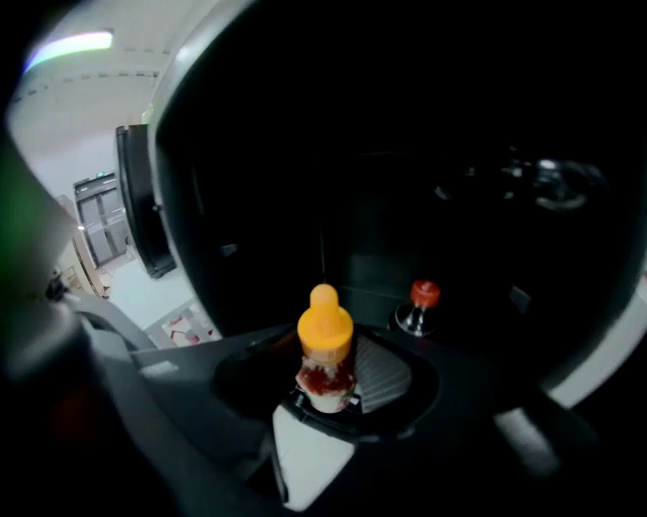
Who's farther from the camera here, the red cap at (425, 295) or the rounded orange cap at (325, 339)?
the red cap

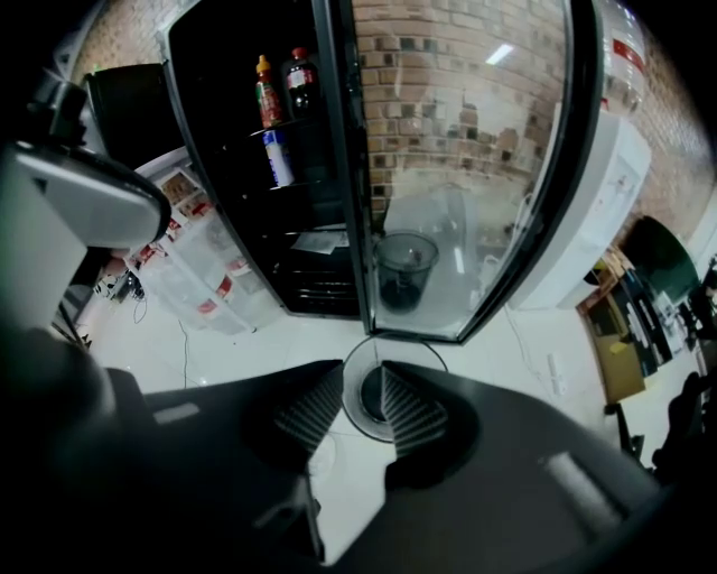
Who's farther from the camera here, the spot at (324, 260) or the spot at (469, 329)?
the spot at (324, 260)

